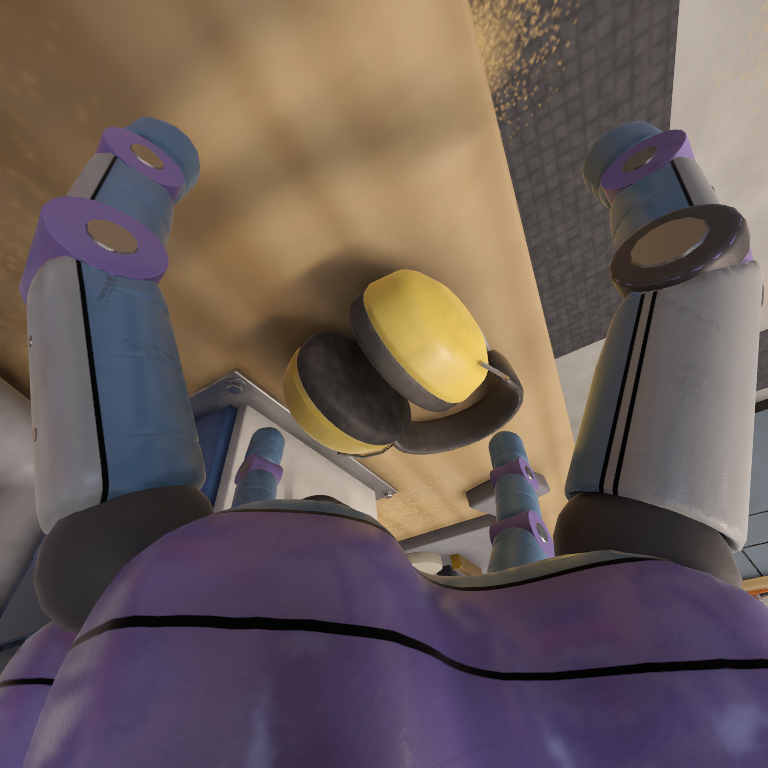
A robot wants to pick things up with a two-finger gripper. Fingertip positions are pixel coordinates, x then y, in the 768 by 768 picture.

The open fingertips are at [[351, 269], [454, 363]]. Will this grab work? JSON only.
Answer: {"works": false, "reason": "finger_hits_object"}

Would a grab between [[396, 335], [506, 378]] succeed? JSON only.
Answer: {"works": false, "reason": "finger_hits_object"}

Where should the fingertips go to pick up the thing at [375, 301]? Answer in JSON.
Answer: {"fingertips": [[365, 375], [499, 290]]}

